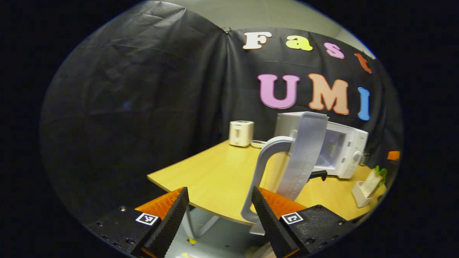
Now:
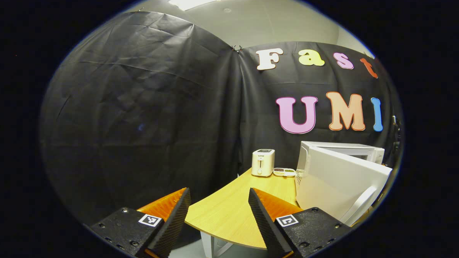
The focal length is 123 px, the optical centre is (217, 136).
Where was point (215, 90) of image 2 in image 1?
[197, 64]
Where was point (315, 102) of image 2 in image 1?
[296, 81]
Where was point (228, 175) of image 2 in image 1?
[207, 144]
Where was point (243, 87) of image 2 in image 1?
[227, 64]
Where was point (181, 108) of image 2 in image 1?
[162, 78]
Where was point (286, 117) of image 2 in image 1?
[266, 92]
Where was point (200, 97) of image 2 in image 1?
[182, 69]
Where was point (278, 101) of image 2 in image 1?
[259, 77]
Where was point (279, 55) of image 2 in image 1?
[267, 37]
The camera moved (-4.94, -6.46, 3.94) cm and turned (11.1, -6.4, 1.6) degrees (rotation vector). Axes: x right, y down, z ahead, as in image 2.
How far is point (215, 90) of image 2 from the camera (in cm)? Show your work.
Match in image 1: (197, 64)
Lens distortion: too large to triangulate
Estimated depth ≈ 76.7 cm
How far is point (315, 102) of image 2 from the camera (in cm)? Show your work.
Match in image 1: (296, 81)
Lens distortion: too large to triangulate
Estimated depth ≈ 63.0 cm
